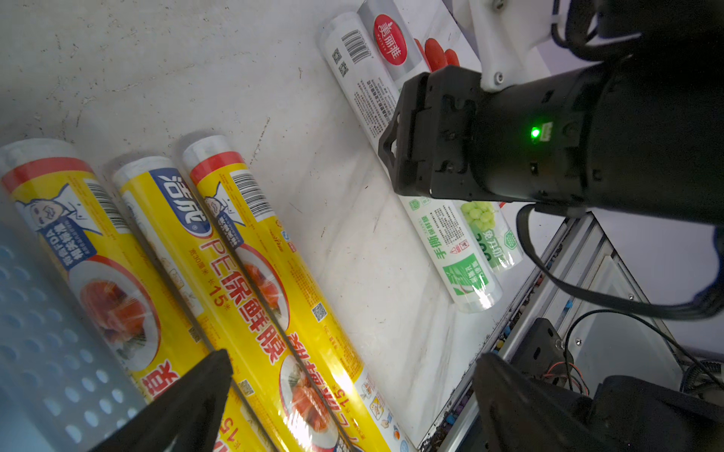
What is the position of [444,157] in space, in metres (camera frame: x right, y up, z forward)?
(0.050, 0.035, 0.146)

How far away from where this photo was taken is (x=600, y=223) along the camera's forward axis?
16.43 inches

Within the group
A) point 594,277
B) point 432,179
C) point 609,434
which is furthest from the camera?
point 594,277

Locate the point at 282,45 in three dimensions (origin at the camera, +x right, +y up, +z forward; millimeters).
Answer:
(-78, 175, 268)

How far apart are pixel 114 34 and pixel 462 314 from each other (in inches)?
16.27

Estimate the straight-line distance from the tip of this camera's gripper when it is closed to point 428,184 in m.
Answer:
0.10

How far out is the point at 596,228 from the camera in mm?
420

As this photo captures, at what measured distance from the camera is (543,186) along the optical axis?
4.73 inches

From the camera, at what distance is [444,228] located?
0.811ft

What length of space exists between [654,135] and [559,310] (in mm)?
352

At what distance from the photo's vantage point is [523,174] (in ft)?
0.41

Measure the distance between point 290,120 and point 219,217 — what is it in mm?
119

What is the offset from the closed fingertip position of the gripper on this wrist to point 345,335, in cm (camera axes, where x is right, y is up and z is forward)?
(-1.0, -3.4, 10.9)

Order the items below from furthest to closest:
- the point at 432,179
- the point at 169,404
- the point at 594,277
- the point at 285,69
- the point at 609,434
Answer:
the point at 594,277, the point at 285,69, the point at 609,434, the point at 432,179, the point at 169,404

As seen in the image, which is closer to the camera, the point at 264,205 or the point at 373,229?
the point at 264,205

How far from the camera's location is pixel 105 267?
151mm

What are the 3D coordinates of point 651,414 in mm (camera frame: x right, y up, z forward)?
(219, -134, 188)

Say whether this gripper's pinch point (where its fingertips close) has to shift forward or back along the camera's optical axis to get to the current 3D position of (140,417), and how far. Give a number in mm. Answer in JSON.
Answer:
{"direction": "back", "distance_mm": 33}

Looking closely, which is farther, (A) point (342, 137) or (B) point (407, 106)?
(A) point (342, 137)

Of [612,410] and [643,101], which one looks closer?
[643,101]

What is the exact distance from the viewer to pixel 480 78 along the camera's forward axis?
0.14 metres

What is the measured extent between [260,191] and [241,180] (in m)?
0.02

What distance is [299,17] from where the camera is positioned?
0.926ft

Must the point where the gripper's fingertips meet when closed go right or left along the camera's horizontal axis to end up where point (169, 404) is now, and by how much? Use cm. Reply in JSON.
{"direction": "left", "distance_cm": 5.0}

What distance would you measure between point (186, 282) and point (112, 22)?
0.721 feet

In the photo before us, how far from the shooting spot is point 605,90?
0.312 feet

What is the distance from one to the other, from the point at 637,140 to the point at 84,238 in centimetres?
26.8
